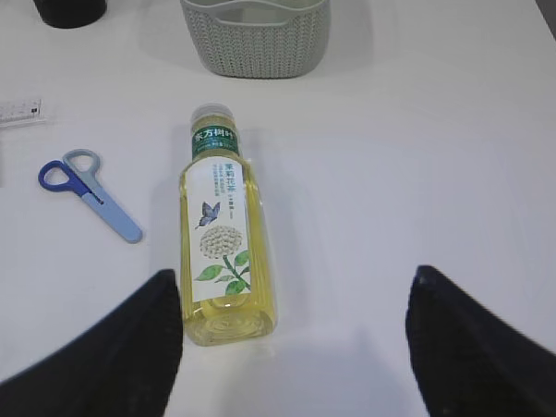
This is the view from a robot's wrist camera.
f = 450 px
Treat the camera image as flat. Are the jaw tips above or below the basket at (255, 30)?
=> below
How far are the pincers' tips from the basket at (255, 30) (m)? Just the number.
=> 0.366
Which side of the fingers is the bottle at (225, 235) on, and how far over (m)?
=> left 0.044
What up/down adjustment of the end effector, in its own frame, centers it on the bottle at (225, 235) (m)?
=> down 0.088
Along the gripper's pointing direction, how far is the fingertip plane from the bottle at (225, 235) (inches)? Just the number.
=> 6.8
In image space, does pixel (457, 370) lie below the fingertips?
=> yes
